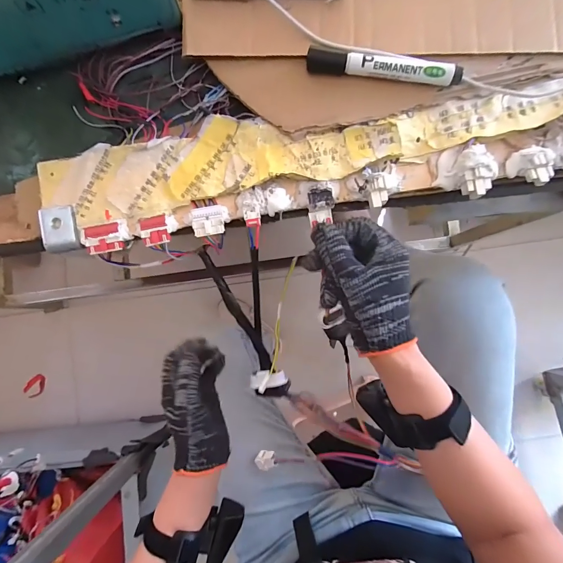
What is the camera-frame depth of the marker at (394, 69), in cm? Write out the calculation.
Opposite edges: (306, 59), (463, 75)
True size parallel to the image plane ≈ 13.7 cm
Size in pixels = √((463 - 306)² + (75 - 59)²) = 158 px
Focal length ≈ 330 px
Depth = focal length × true size / size in pixels = 330 × 13.7 / 158 = 28.6 cm
